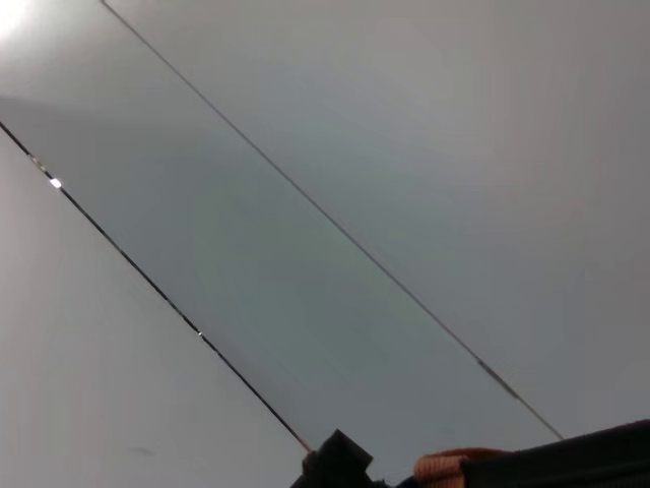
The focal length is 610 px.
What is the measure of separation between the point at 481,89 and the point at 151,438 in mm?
644

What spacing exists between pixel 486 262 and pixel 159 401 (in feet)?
1.79

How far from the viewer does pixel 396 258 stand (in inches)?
23.37

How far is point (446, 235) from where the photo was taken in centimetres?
54.1

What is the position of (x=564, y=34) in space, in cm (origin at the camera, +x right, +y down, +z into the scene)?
(15.0, -13.7, 40.2)

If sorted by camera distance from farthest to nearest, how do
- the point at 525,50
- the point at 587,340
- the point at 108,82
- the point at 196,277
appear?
the point at 196,277 > the point at 108,82 > the point at 587,340 > the point at 525,50

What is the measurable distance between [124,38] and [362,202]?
0.35 m

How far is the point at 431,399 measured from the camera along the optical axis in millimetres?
665

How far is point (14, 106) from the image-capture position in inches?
38.43

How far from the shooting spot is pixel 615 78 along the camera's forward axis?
1.299ft

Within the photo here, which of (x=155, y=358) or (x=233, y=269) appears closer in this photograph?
(x=233, y=269)

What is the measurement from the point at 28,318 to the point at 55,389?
0.12 m

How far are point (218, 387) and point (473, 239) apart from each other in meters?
0.52

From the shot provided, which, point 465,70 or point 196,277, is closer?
point 465,70

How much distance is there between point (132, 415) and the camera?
2.783 feet

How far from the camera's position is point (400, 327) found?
640 mm

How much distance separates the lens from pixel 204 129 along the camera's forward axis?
27.15 inches

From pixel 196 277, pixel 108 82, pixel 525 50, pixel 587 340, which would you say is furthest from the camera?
pixel 196 277

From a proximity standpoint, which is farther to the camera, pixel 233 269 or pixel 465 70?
pixel 233 269

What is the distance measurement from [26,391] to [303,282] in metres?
0.42

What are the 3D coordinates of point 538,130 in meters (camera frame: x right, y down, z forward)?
(0.148, -0.082, 0.443)

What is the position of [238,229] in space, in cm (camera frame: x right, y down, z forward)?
(-11.3, -2.0, 74.3)

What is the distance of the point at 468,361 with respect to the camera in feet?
1.97
